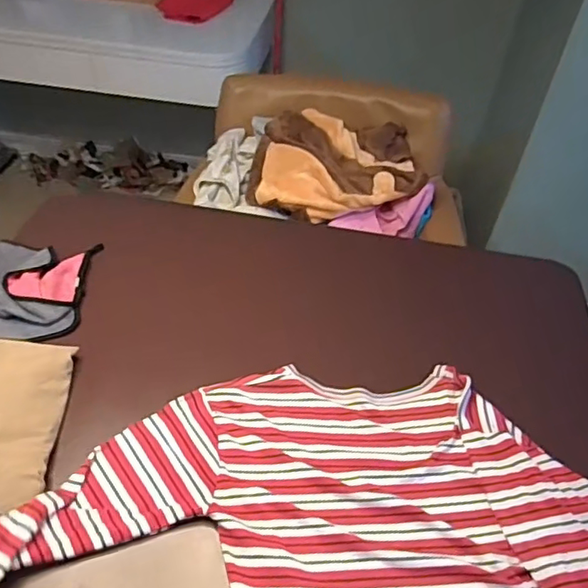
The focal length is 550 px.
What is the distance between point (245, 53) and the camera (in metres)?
1.97

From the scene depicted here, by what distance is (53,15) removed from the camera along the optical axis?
2364 millimetres

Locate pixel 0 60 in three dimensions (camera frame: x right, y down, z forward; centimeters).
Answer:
(-102.6, -80.1, 202.1)

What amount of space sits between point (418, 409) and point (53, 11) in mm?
2340

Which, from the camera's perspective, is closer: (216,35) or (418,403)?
(418,403)

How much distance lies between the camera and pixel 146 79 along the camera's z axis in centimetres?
190.9

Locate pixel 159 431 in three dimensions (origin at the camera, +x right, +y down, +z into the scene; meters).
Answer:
(-0.172, 0.175, 0.681)

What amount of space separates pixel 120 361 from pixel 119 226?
1.061ft

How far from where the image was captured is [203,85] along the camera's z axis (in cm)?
192.9

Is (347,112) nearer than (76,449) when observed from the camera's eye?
No

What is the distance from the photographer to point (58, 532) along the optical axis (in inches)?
22.21

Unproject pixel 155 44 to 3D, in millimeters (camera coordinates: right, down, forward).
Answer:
(-467, -820, 1971)

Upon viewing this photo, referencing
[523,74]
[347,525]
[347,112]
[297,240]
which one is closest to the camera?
[347,525]

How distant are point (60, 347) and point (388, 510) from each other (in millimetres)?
474

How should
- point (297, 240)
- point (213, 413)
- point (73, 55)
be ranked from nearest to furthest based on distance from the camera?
point (213, 413) < point (297, 240) < point (73, 55)

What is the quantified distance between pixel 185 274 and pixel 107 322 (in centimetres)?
19.8

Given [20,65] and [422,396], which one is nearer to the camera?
[422,396]

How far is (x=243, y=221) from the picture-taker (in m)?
1.15

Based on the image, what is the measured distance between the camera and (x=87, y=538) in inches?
22.24

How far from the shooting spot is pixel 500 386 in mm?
891

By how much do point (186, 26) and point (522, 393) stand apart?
1721 millimetres

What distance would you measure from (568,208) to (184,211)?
1464mm

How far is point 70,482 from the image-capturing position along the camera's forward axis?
620 millimetres
